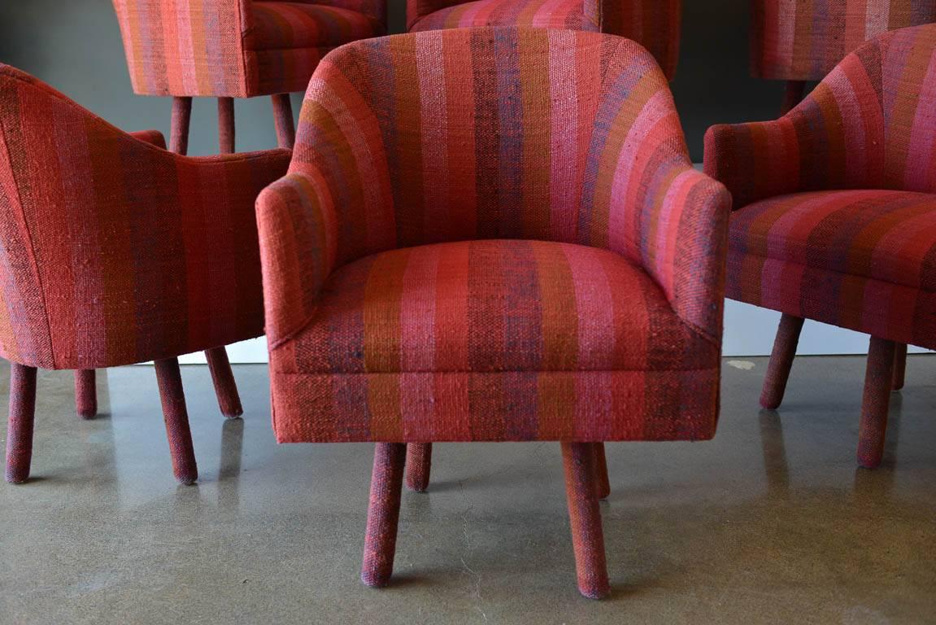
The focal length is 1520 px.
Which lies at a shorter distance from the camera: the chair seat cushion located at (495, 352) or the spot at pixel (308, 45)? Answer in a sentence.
In the depth comparison of the chair seat cushion located at (495, 352) and the spot at pixel (308, 45), the closer one is the chair seat cushion located at (495, 352).
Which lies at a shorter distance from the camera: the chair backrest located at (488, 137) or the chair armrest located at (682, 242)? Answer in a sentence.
In the depth comparison of the chair backrest located at (488, 137) and the chair armrest located at (682, 242), the closer one is the chair armrest.
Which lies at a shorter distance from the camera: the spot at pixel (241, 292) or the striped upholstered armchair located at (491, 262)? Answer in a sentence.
In the depth comparison of the spot at pixel (241, 292) and the striped upholstered armchair located at (491, 262), the closer one is the striped upholstered armchair located at (491, 262).
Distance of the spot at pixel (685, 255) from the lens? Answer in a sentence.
The spot at pixel (685, 255) lies at roughly 194 centimeters from the camera.
